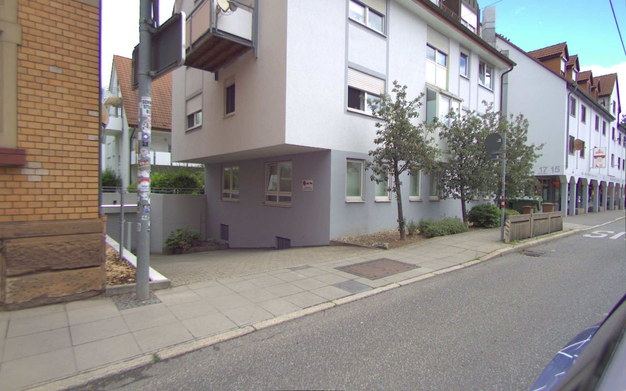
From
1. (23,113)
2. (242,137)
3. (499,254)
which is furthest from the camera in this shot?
(242,137)

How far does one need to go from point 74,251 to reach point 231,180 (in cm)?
1443

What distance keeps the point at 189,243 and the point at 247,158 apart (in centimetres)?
461

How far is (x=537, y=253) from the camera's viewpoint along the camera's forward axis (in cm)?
895

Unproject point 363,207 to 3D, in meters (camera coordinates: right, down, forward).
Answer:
(1.84, 0.52, 10.93)

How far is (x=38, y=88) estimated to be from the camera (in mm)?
3953

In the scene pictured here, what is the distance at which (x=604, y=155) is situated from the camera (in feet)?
88.8

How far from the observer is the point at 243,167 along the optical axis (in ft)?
47.1

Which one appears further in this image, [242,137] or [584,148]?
[584,148]

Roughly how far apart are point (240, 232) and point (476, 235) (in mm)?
9476

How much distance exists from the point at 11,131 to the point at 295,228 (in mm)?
8410

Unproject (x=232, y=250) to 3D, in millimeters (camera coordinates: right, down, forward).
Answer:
(-2950, 2197, 12580)

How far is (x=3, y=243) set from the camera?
3741 mm

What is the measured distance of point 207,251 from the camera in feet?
45.3

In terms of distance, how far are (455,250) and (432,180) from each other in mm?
6651

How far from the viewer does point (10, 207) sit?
3.83m

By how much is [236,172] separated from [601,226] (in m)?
18.3

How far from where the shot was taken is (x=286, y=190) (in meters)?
12.0

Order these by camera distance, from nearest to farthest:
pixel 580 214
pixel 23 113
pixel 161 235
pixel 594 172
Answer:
pixel 23 113
pixel 161 235
pixel 580 214
pixel 594 172

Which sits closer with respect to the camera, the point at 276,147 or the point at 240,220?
the point at 276,147

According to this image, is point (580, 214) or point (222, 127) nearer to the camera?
point (222, 127)

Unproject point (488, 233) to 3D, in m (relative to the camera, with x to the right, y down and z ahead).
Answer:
(6.18, 1.38, 11.14)

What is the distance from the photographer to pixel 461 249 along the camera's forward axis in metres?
8.39
